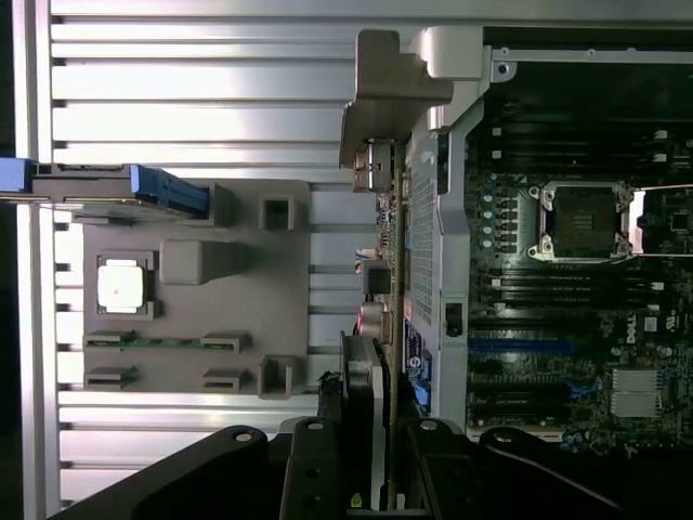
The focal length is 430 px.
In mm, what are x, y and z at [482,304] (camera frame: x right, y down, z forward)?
(127, 37, 395)

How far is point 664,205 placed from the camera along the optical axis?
390 millimetres

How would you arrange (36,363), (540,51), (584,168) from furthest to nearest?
(36,363), (584,168), (540,51)

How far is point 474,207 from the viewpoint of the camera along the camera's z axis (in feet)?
1.288

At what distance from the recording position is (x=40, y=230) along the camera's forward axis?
0.416m

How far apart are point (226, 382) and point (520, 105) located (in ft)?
1.159

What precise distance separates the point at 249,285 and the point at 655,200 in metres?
0.388

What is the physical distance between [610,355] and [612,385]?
2.7 cm

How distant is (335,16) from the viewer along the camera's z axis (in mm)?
405

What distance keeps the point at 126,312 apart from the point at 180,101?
0.209 metres

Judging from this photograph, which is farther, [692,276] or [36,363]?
[36,363]

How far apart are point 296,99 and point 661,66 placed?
0.286 m

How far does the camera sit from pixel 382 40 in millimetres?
111

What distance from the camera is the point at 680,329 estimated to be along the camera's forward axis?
39.5 cm

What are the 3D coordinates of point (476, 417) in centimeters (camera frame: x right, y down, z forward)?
(12.3, 14.3, 39.8)

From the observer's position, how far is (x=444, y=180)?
260mm

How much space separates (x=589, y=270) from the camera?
15.46 inches

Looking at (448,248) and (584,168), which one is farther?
(584,168)

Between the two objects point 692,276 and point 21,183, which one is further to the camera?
point 692,276

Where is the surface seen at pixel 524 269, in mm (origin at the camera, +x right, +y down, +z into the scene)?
(166, 4, 393)

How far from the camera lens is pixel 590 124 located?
1.270 feet

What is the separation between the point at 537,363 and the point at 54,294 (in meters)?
0.473

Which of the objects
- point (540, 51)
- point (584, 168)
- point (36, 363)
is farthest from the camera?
point (36, 363)
